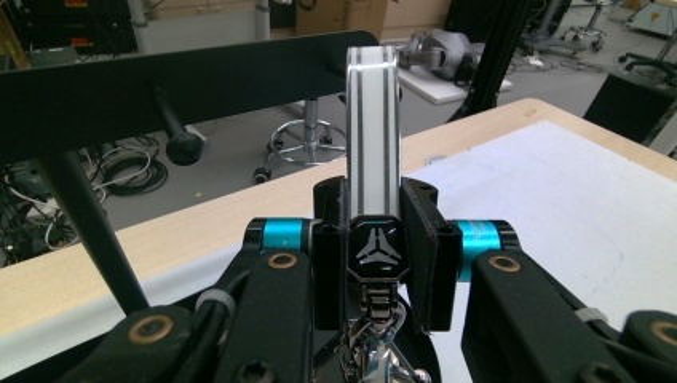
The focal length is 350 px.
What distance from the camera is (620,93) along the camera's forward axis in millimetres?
1724

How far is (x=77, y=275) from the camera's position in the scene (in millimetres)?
280

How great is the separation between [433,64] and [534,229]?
2.121m

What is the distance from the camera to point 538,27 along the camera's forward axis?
311.3 cm

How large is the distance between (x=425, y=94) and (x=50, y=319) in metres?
2.111

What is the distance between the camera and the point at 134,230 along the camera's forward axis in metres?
0.326

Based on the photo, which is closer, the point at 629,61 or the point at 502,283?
the point at 502,283

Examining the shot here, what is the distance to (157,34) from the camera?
142.3 cm

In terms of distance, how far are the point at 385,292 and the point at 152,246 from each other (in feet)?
0.962

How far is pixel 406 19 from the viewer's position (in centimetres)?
282.9

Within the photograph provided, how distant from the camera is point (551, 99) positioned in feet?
7.649

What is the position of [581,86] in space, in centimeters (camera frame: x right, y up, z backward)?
(181.5, 78.1, -256.4)

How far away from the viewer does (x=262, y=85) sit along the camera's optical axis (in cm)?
12.9

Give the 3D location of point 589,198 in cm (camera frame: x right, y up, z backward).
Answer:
(29.3, -0.8, -40.1)

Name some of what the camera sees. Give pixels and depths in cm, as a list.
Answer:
- black clasp (372, 248): 8.7 cm

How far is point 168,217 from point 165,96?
266 mm

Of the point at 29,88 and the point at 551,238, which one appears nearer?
the point at 29,88

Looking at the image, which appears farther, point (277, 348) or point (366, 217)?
point (366, 217)
